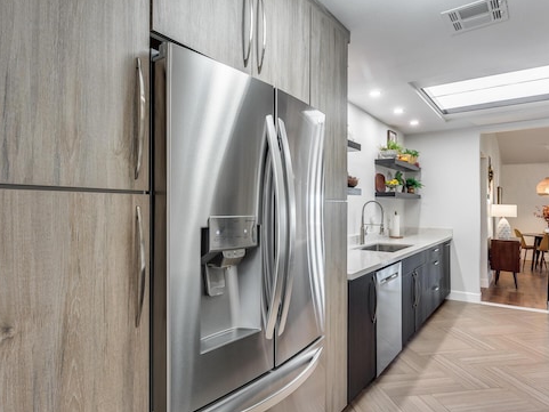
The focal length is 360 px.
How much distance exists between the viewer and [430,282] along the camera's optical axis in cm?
385

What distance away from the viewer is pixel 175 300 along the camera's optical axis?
3.30 ft

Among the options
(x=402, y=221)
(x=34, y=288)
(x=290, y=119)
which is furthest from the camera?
(x=402, y=221)

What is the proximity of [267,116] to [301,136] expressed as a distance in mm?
259

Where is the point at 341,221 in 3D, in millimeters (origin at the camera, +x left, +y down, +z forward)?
(-388, 93, 2066)

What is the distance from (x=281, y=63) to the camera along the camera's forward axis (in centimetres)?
155

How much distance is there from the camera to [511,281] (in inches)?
244

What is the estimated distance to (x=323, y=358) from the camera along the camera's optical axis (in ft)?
5.76

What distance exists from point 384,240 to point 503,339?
4.97ft

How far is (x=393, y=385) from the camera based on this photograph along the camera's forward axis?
259 centimetres

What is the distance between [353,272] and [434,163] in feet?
11.8

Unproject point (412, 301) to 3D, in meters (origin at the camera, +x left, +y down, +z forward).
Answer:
(-1.25, 0.87, 3.24)

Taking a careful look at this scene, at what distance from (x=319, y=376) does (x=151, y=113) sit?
4.51 feet

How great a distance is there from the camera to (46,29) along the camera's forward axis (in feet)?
2.62

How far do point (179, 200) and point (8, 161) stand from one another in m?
0.39

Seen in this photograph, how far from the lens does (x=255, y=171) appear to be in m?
1.24

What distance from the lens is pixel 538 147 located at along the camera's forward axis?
8.23 meters

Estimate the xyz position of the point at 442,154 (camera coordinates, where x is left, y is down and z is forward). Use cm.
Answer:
(-237, -72, 506)

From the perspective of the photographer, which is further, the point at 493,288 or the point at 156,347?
the point at 493,288

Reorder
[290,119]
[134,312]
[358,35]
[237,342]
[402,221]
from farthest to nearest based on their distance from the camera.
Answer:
[402,221] → [358,35] → [290,119] → [237,342] → [134,312]

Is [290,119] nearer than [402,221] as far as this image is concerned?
Yes

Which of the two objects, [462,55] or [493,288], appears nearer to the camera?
[462,55]

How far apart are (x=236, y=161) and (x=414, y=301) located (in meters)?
2.75
